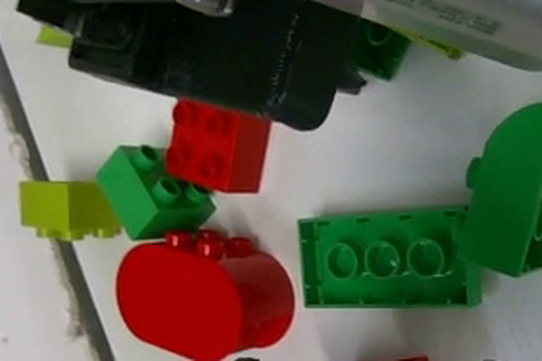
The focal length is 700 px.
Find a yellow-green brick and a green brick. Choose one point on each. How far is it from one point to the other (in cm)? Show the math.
Yellow-green brick: pixel (69, 212), depth ~ 27.9 cm
Green brick: pixel (393, 257), depth ~ 23.1 cm
Difference across the image ~ 13.1 cm
Depth difference = 27.9 - 23.1 = 4.8 cm
Straight-line distance = sqrt(difference across the image**2 + depth difference**2) = sqrt(13.1**2 + 4.8**2) = 14.0 cm
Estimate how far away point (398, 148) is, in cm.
23.4
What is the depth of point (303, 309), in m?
0.26
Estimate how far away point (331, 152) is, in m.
0.25
